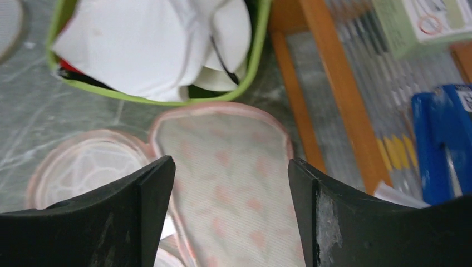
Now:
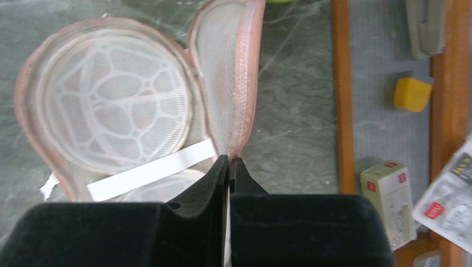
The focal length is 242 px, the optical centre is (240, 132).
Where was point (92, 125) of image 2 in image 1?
hidden
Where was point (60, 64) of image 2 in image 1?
[58, 168]
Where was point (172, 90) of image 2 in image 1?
hidden
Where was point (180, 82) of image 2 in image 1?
hidden
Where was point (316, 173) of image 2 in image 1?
hidden
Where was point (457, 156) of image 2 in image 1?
hidden
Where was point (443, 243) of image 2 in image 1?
out of view
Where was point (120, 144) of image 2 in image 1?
hidden
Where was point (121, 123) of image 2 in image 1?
hidden
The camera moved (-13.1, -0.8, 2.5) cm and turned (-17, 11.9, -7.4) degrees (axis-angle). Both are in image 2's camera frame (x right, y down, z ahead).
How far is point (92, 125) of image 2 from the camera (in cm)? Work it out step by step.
Match in image 1: hidden, so can't triangulate
Depth ≈ 25.7 cm
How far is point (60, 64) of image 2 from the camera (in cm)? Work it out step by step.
Match in image 1: (58, 168)
Lens distortion: small
Corrected for the turn = (58, 168) rotated by (17, -11.9, 7.4) degrees = (-40, 62)
Disparity in x = -40 - 60 = -100 px
Pixels from centre = -40 - 240 = -280 px
Depth = (focal length × move right - pixels from centre × move ahead) / disparity = (242 × (-13.1) - (-280) × 2.5) / (-100) = (-3170.2 - (-700)) / (-100) = -2470.2 / (-100) = 24.7 cm
